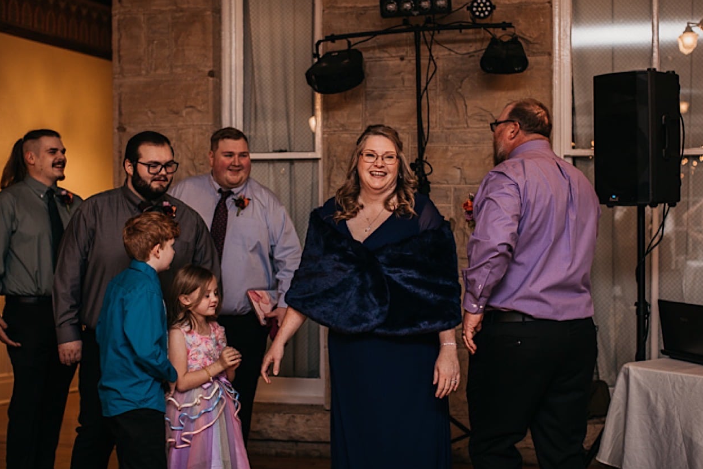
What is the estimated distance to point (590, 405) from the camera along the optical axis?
475 centimetres

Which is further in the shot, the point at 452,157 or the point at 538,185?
the point at 452,157

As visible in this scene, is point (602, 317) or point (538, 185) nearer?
point (538, 185)

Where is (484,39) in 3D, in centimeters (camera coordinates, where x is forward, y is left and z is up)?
(486, -73, 107)

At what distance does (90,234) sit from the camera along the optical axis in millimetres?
3670

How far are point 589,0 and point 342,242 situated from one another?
2621mm

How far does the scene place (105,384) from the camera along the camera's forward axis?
10.8ft

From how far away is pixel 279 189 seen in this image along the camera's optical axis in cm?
531

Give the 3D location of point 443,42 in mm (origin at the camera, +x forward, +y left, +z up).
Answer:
(4896, -509, 1059)

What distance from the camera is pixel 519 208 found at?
330 cm

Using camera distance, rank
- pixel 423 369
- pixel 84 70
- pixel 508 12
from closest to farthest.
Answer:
pixel 423 369 < pixel 508 12 < pixel 84 70

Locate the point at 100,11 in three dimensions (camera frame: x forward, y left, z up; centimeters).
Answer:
(856, 242, 215)

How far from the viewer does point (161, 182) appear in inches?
145

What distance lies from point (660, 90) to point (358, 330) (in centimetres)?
185

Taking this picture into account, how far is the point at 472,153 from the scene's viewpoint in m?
4.87

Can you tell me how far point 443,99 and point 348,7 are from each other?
0.76 m

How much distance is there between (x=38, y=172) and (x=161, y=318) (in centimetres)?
140

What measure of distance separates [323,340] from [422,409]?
2.18m

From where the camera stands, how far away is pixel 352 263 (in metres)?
3.11

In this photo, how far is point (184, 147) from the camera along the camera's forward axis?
5.19 meters

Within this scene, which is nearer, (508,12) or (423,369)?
(423,369)

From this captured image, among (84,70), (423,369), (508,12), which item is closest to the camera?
(423,369)

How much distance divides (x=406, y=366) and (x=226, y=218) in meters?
1.58
